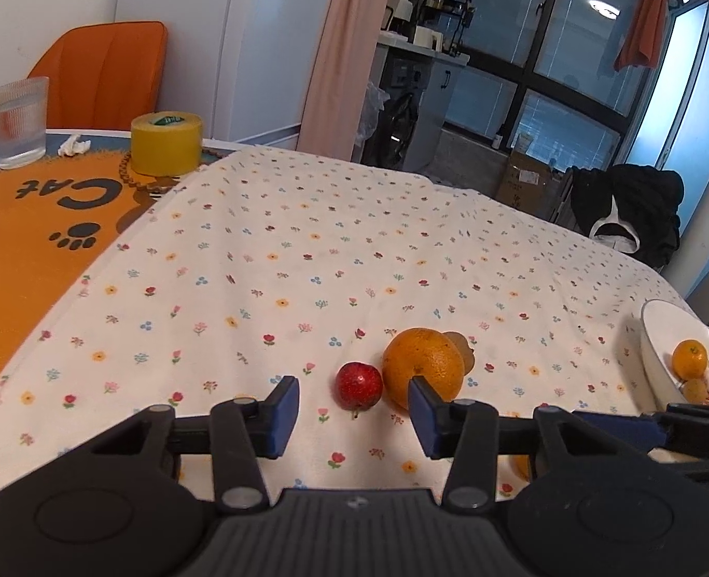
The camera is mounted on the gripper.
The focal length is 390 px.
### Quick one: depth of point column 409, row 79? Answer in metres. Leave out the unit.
1.60

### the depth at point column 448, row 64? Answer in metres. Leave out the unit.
2.03

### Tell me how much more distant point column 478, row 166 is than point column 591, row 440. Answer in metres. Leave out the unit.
2.50

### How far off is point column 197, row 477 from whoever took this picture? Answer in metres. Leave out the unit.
0.14

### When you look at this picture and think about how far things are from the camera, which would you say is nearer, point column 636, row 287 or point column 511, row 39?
point column 636, row 287

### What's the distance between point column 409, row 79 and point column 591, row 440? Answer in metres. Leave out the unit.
1.84

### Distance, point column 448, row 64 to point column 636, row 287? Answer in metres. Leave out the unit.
2.15

